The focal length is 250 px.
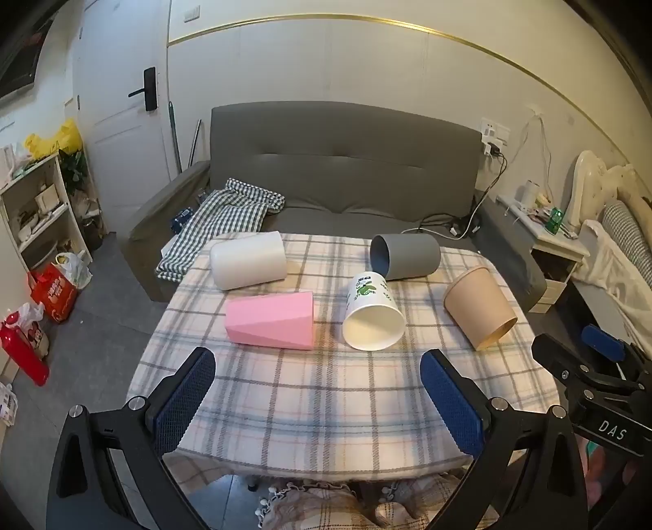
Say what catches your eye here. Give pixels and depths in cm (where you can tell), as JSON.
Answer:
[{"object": "white door", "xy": [122, 101]}, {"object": "checked blanket", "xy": [227, 216], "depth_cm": 81.1}, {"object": "red bag", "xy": [55, 294]}]

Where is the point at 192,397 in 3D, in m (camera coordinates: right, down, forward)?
(-0.047, 0.045, 0.080)

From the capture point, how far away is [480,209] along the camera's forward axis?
0.86 m

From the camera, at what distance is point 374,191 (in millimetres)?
940

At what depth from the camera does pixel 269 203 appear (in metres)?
0.96

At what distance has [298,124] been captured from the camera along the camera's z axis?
0.84 meters

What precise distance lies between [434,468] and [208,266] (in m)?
0.43

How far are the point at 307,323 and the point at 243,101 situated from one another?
1.08 meters

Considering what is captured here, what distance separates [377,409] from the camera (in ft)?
0.76

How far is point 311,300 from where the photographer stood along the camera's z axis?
0.865 ft

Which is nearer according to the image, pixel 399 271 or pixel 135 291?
pixel 399 271

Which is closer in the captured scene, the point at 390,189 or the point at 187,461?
the point at 187,461

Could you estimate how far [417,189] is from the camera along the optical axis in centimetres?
90.9

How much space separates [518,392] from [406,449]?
0.18 m

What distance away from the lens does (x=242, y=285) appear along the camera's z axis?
344 mm

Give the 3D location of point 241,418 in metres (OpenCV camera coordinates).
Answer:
(-0.075, 0.140, 0.217)

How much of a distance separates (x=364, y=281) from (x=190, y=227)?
0.69 m

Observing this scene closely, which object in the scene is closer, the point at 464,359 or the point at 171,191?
the point at 464,359
